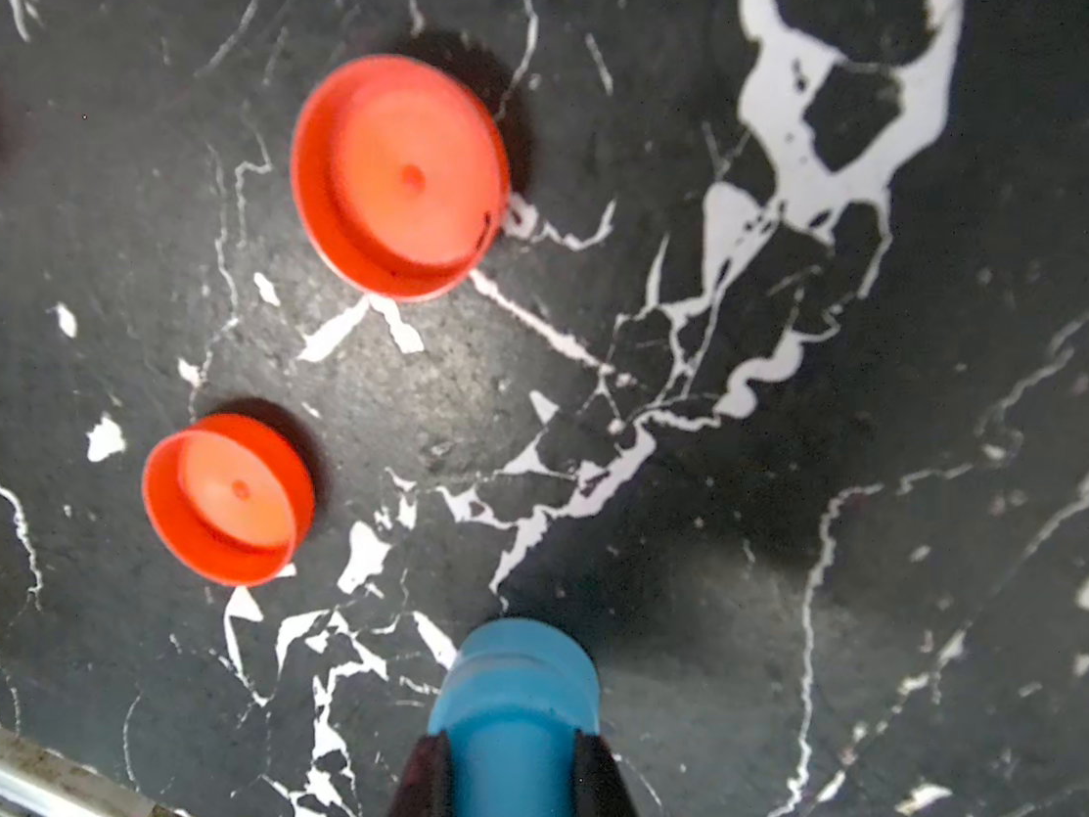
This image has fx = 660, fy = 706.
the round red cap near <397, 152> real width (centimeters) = 2.7
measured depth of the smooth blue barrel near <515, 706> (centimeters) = 9.1
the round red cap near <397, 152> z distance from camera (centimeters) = 8.3
